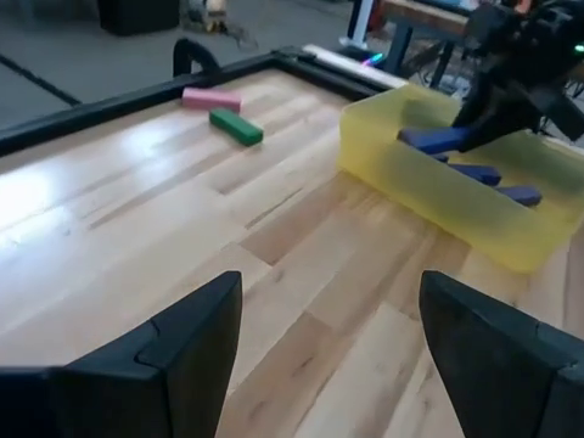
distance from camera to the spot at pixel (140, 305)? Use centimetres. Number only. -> 27.7
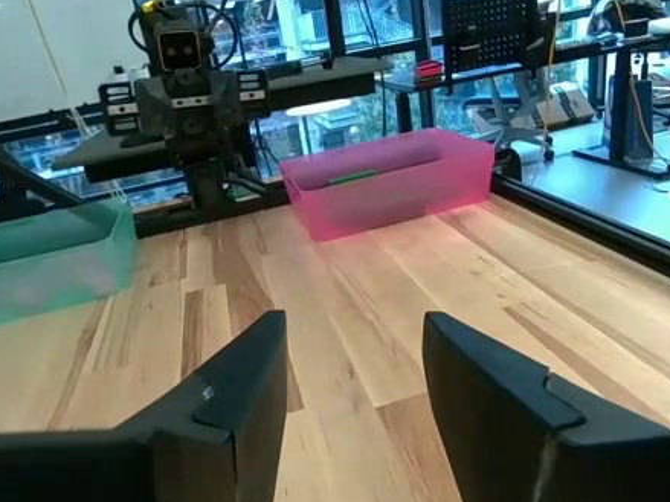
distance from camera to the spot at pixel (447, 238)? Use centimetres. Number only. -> 55.8
